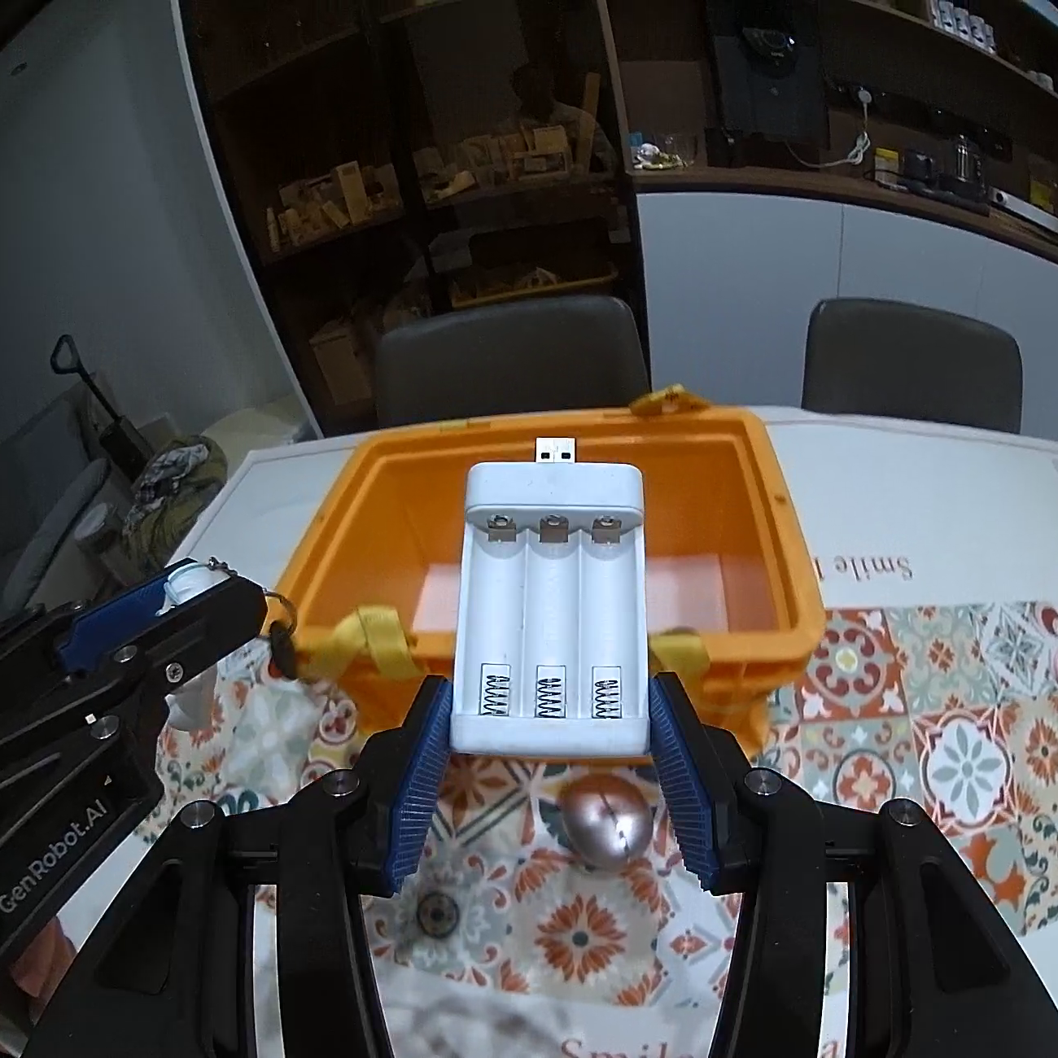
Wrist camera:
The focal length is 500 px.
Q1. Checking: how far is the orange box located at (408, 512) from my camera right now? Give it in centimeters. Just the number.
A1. 40.1

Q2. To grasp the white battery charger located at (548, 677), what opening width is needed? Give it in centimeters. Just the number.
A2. 4.7

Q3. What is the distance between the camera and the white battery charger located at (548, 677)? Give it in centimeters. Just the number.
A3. 11.9

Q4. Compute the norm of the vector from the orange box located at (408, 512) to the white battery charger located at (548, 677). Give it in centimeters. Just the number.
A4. 31.2

